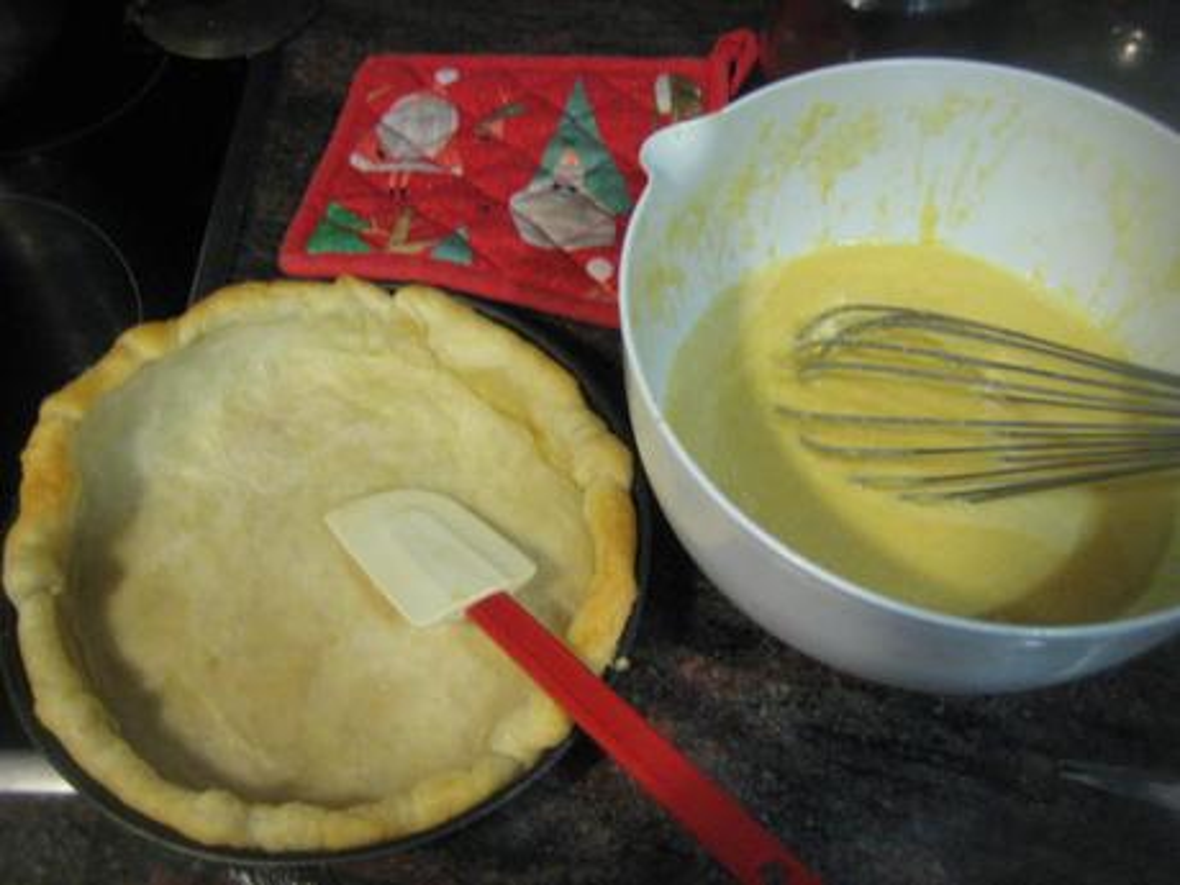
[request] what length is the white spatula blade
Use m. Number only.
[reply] 0.080
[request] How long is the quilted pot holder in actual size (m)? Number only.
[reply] 0.235
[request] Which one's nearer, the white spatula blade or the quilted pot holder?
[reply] white spatula blade
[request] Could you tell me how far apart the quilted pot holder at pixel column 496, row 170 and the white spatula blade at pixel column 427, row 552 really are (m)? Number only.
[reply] 0.235
